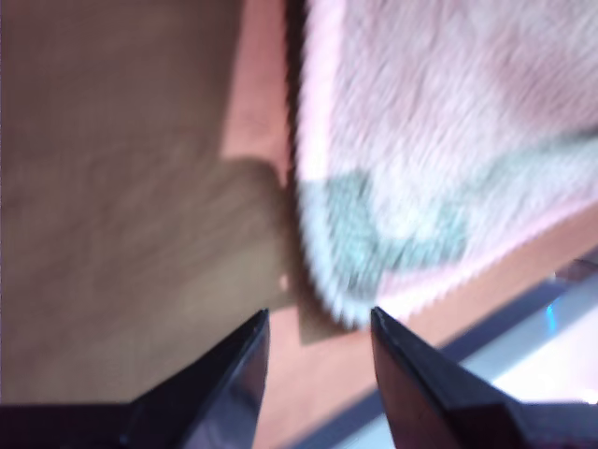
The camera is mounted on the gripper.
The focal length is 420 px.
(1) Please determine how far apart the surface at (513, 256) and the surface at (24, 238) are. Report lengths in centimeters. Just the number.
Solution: 18.6
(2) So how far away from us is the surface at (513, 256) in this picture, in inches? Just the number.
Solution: 7.4
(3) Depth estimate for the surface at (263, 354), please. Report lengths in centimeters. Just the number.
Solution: 11.7
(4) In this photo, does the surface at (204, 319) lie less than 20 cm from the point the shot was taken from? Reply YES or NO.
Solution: YES
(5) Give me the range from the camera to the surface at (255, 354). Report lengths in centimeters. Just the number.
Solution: 11.0
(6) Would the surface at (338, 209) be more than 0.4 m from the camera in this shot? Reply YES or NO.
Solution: NO
